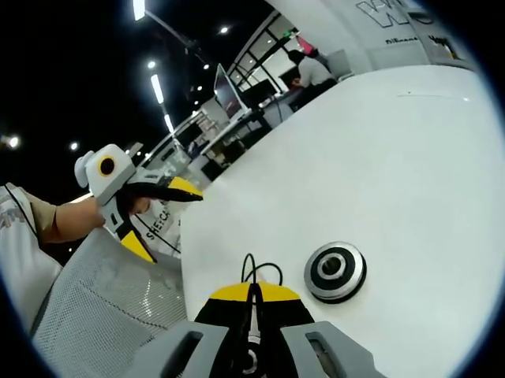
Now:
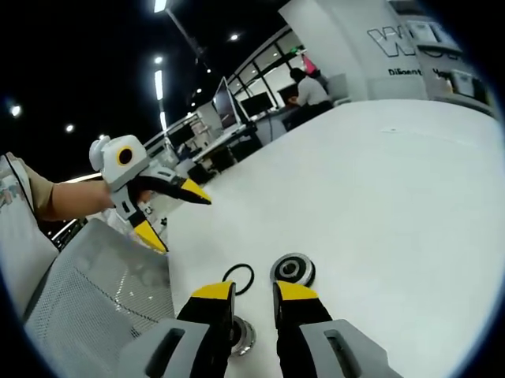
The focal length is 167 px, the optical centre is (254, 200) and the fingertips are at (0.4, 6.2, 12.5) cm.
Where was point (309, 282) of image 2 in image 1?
[360, 283]
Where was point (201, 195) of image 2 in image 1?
[191, 191]
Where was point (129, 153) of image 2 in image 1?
[110, 162]
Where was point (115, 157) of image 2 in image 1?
[97, 170]
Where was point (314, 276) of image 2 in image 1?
[365, 274]
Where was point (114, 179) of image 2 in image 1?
[100, 193]
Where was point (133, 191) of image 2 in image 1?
[124, 201]
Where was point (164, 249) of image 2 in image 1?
[151, 259]
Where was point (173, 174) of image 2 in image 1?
[161, 174]
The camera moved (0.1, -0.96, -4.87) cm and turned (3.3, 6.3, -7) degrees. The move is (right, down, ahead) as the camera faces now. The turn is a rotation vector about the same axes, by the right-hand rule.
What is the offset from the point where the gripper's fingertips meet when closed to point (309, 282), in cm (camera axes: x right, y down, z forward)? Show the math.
Same point in image 1: (360, 283)
Lens distortion: too large to triangulate
Estimated depth ≈ 13.3 cm
Right of the camera ≈ 5.0 cm
Down from the camera ≈ 7.5 cm
Offset = (right, down, depth) − fingertips = (5.0, 7.5, 13.3) − (0.4, 6.2, 12.5) = (4.6, 1.3, 0.8) cm
Between the fingers? maybe
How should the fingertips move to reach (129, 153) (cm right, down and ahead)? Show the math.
Same point in image 1: (110, 162)
Lens distortion: too large to triangulate
Estimated depth ≈ 18.3 cm
Right of the camera ≈ -17.9 cm
Down from the camera ≈ -6.8 cm
Offset = (right, down, depth) − fingertips = (-17.9, -6.8, 18.3) − (0.4, 6.2, 12.5) = (-18.3, -13.0, 5.8) cm
Between the fingers? no
